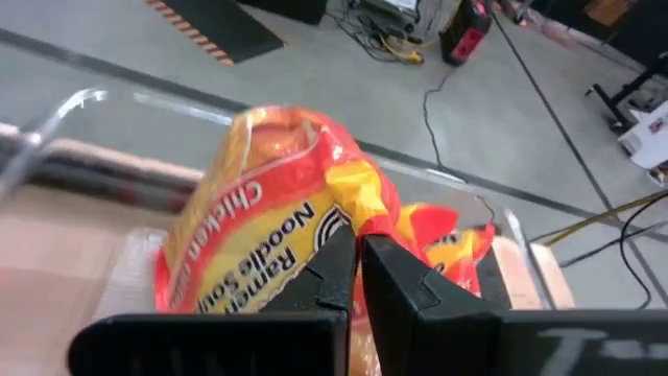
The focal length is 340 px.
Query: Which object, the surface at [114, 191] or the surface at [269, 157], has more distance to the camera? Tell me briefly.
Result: the surface at [114, 191]
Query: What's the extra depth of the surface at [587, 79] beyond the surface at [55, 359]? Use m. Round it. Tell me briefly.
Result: 3.8 meters behind.
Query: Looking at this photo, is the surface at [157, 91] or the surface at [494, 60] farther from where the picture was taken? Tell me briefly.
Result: It's the surface at [494, 60].
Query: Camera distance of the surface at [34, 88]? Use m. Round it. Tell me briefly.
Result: 1.3 meters from the camera.
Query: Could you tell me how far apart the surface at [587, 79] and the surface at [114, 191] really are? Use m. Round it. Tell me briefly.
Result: Around 5.0 meters, point to point.
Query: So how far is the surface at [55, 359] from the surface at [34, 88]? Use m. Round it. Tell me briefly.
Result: It comes to 1.6 meters.
